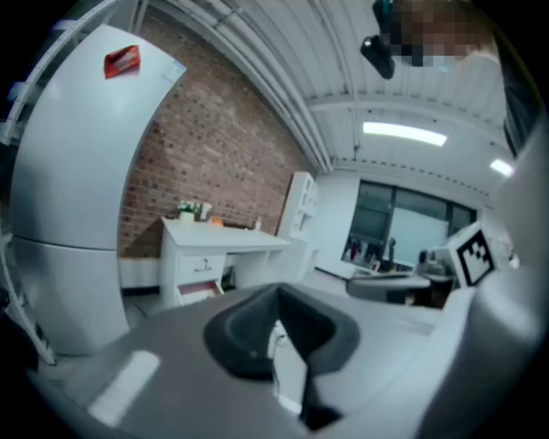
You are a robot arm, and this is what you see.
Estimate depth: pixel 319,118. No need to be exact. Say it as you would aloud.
One hundred eighty-two centimetres
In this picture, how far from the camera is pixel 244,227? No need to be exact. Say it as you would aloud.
One hundred fifty-nine centimetres
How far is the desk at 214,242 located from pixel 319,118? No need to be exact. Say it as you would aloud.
Two hundred forty-four centimetres
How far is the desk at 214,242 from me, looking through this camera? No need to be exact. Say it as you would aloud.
Seventy-two centimetres
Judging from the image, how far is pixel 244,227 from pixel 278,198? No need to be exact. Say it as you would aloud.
Eighty-three centimetres
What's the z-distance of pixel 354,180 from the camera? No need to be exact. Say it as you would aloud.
Two hundred seventy-seven centimetres
